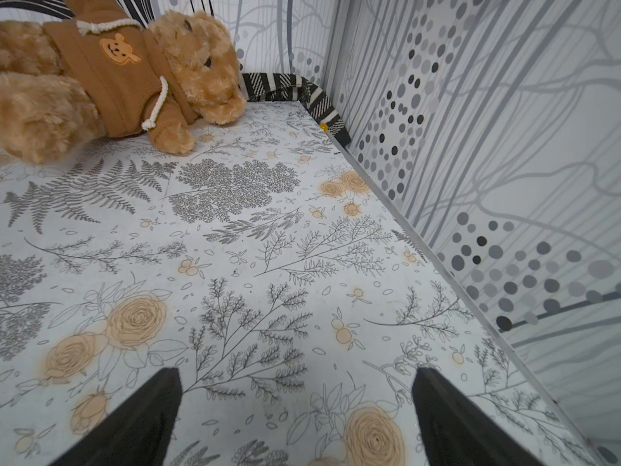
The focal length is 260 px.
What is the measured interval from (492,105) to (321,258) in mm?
226

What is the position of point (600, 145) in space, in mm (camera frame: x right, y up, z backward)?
(222, 63, -212)

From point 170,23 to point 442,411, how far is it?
403 millimetres

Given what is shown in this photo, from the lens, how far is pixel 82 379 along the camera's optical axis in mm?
158

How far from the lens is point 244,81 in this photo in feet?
1.417

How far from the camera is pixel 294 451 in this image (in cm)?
15.8

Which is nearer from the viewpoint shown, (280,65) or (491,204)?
(491,204)

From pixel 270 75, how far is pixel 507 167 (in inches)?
14.43

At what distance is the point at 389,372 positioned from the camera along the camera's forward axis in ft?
0.657

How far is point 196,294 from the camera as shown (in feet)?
0.686

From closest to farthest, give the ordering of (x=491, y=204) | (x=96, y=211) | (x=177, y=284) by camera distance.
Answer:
(x=177, y=284)
(x=96, y=211)
(x=491, y=204)

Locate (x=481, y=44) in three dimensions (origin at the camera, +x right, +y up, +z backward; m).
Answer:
(0.172, 0.178, -0.274)

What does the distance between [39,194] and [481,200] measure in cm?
46.1

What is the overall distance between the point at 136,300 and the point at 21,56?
25.3 cm

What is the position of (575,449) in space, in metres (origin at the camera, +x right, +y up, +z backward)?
(0.185, -0.141, -0.192)

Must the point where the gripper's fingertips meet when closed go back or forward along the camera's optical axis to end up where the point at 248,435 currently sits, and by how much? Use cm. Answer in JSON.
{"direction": "forward", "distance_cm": 6.3}

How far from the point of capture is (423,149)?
1.175 feet

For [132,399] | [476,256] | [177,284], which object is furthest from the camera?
[476,256]

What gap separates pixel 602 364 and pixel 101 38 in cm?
55.7

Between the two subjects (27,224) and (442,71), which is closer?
(27,224)

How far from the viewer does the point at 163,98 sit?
0.297 meters

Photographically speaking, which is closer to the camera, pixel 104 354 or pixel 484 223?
pixel 104 354

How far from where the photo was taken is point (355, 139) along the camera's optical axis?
19.12 inches

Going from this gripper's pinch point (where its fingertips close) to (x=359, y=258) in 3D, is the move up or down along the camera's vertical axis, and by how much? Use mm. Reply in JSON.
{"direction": "up", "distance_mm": 27}

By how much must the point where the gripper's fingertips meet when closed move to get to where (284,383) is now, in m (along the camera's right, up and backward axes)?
(-0.014, -0.047, -0.086)

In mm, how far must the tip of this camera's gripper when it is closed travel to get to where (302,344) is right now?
110

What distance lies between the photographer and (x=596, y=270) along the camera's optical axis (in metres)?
0.225
